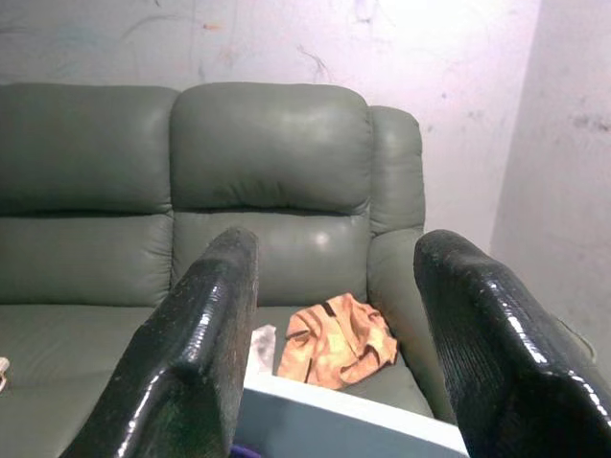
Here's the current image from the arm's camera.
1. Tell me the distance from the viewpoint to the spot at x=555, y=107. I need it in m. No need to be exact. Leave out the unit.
1.07
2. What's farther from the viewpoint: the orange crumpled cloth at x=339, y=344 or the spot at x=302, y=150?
spot at x=302, y=150
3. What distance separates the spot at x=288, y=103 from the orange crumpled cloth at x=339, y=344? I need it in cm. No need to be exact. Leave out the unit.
61
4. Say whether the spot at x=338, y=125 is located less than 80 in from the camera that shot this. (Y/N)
Y
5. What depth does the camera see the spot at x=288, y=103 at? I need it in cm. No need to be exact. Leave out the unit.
100
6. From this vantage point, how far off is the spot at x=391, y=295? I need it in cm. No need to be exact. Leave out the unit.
88
